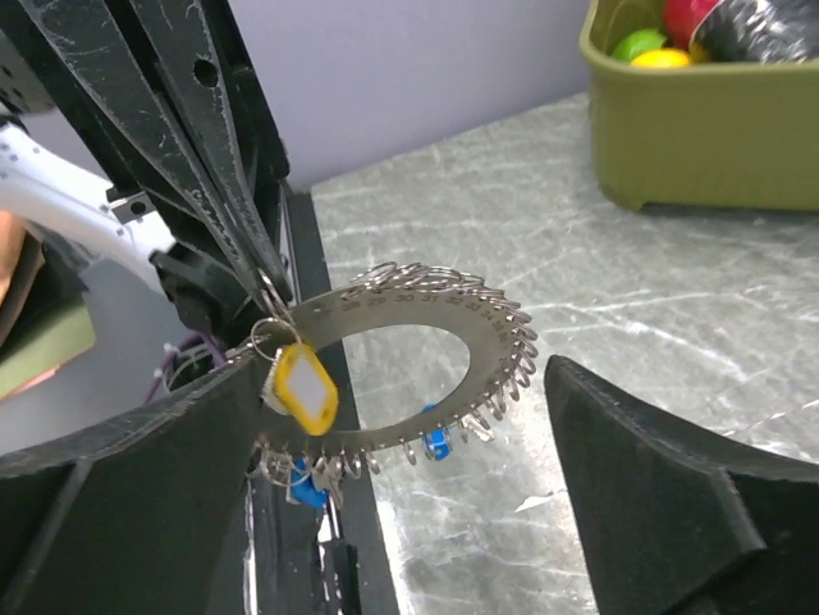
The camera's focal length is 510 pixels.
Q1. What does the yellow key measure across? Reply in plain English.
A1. roughly 0.8 inches

